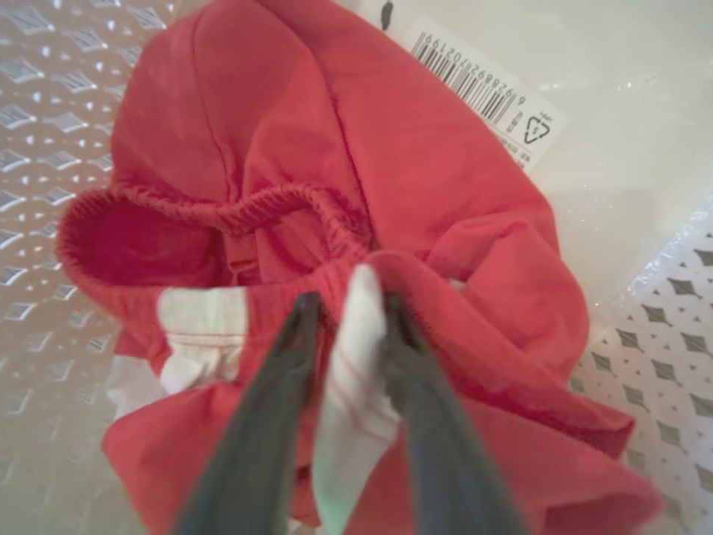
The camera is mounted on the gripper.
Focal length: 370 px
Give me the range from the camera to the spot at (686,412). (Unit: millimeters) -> Depth: 107 millimeters.
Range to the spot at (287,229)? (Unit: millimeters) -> 135 millimeters or so.
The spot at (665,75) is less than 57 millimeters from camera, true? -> No.
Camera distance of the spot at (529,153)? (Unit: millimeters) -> Its depth is about 136 millimeters.
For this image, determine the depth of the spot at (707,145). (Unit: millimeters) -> Roughly 122 millimeters from the viewpoint.
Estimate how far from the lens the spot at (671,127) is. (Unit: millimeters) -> Roughly 124 millimeters.
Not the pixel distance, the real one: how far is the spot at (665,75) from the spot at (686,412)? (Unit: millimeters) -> It's about 112 millimeters.
